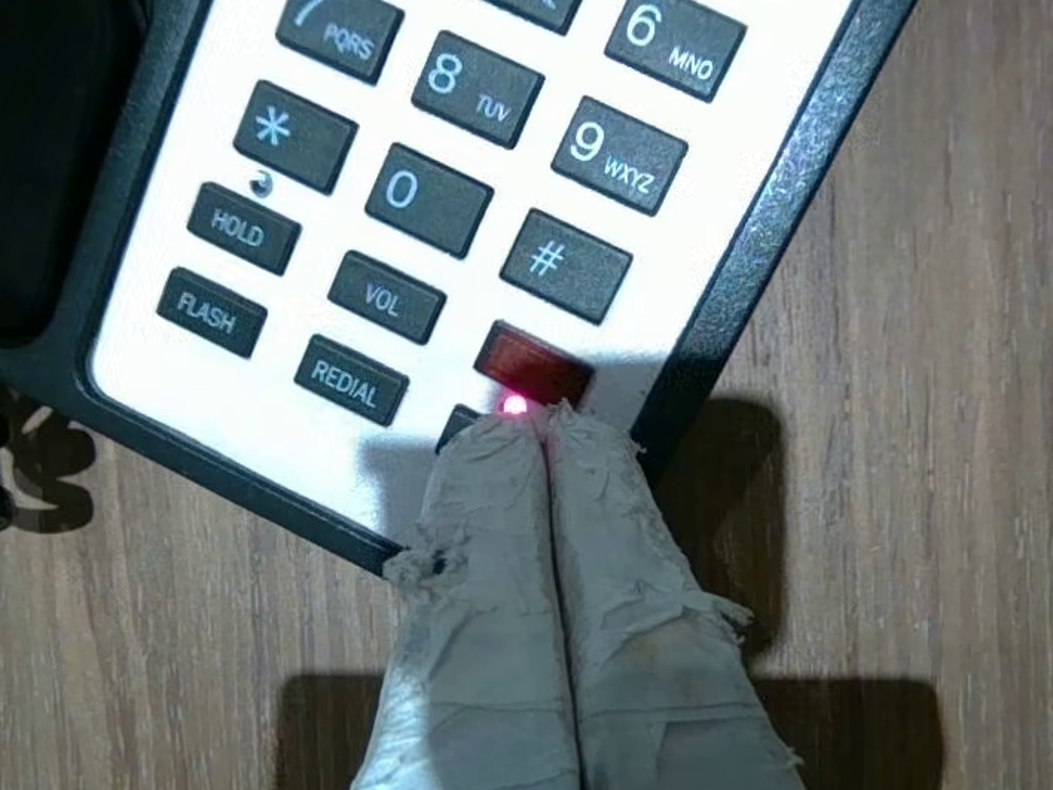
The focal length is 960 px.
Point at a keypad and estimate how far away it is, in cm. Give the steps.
Position in the image: (674, 40)
Edges: (620, 14), (728, 65)
Span in the image = √((728 - 620)² + (65 - 14)²) = 119 px
Actual span ≈ 1.5 cm
Distance = focal length · actual span / span in the image = 960 · 1.5 / 119 = 12.1 cm
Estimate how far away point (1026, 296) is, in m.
0.150
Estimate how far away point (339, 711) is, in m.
0.166
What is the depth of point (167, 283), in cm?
13.6
